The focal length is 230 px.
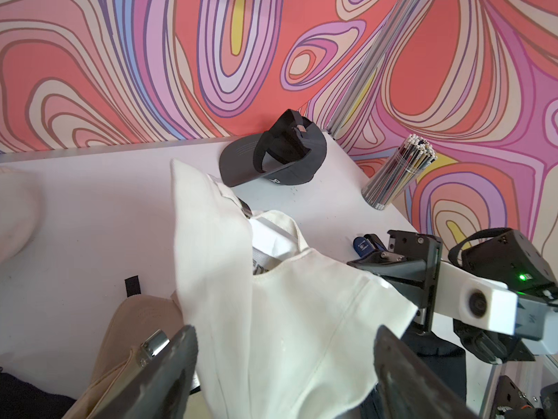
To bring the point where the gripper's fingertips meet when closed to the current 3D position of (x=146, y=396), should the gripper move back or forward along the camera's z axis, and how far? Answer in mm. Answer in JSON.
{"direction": "back", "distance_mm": 25}

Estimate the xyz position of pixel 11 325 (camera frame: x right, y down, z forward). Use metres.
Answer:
(-0.292, 0.119, 0.261)

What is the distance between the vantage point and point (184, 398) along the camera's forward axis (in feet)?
0.306

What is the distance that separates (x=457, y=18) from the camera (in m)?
0.563

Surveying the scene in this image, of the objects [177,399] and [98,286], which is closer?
[177,399]

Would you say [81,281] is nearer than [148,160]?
Yes

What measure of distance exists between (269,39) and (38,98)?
1.391 feet

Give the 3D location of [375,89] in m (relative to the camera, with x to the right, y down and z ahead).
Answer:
(0.313, -0.362, 0.745)

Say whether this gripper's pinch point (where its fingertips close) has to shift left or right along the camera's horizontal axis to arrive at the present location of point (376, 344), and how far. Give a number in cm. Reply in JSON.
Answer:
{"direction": "right", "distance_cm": 3.4}

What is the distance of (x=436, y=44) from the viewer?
605 millimetres

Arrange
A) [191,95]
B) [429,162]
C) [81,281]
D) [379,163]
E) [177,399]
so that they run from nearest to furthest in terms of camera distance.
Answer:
[177,399] → [81,281] → [191,95] → [429,162] → [379,163]

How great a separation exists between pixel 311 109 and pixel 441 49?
0.367 metres

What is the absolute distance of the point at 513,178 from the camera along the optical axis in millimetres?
548

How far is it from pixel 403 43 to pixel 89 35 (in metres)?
0.741

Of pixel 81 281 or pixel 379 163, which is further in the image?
pixel 379 163

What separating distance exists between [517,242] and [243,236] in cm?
26.4

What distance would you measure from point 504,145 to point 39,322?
2.931 ft

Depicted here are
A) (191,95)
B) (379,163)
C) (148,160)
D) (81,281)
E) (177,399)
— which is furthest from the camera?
(379,163)

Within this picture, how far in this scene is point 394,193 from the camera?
622 mm

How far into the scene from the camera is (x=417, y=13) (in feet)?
2.040

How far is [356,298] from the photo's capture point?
16.8cm

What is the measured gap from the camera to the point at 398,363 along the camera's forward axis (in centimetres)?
7.1

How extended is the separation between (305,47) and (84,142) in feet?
1.706

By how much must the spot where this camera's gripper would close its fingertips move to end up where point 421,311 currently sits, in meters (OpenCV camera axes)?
(0.152, 0.054, 0.155)

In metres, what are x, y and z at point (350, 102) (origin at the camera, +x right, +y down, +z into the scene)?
(0.252, -0.352, 0.814)

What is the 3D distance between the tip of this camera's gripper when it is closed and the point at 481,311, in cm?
18.9

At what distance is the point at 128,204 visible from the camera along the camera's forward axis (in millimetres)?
397
